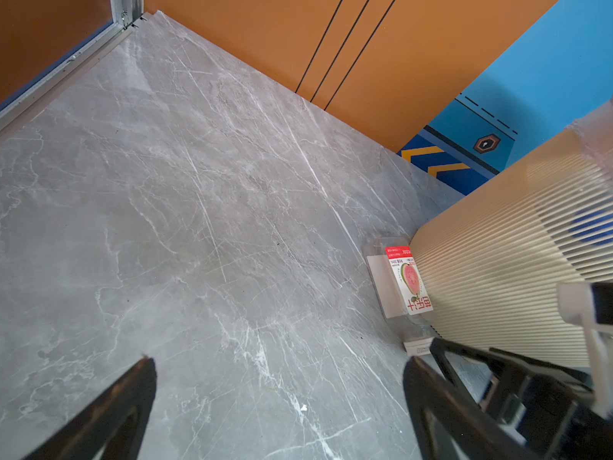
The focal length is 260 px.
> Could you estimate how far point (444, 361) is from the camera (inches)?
10.7 in or so.
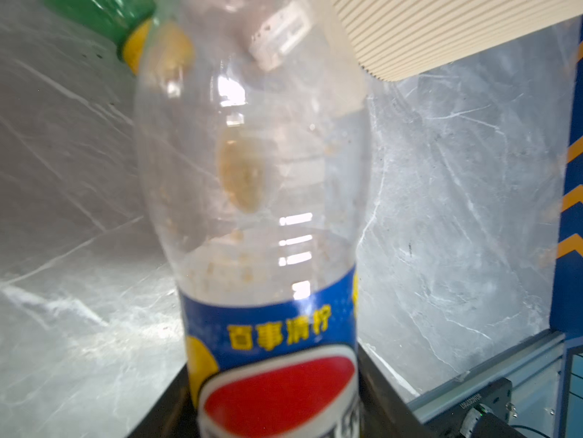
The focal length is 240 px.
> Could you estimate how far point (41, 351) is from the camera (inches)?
5.1 in or so.
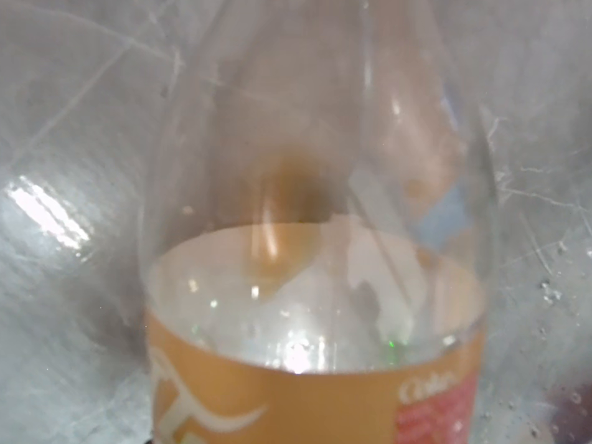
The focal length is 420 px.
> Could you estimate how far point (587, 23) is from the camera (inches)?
4.4 in or so.
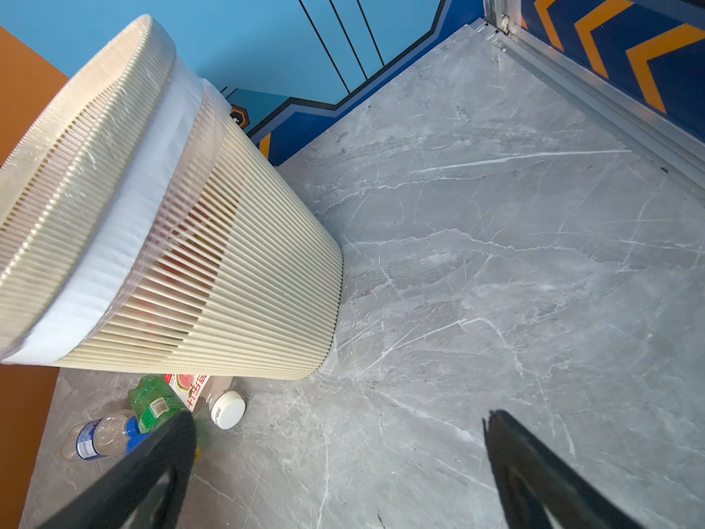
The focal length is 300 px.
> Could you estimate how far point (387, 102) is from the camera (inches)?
19.9 in or so.
